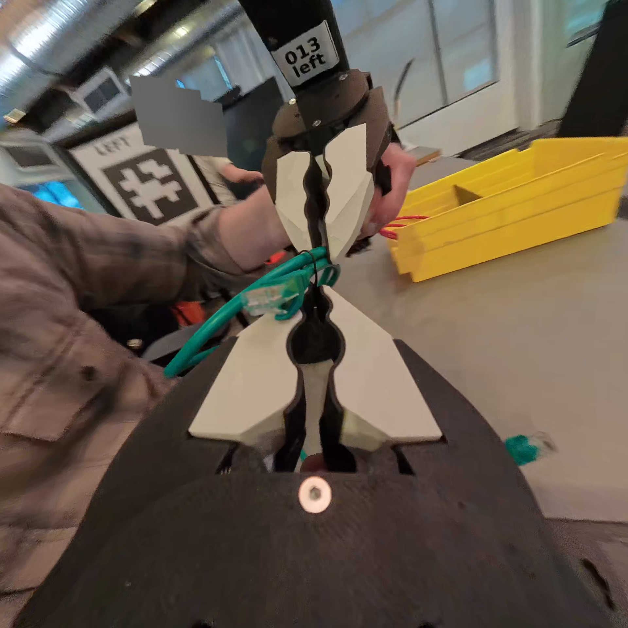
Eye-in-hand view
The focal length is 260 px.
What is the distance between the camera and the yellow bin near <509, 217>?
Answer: Roughly 36.6 centimeters.
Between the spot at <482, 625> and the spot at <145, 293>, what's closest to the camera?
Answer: The spot at <482, 625> is nearer the lens.
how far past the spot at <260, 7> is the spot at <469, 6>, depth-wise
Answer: 339.4 centimeters more distance.
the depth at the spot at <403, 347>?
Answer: Looks like 9.1 centimeters.
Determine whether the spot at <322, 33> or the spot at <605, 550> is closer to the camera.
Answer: Going with the spot at <605, 550>.
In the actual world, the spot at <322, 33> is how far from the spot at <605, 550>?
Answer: 32.7 centimeters
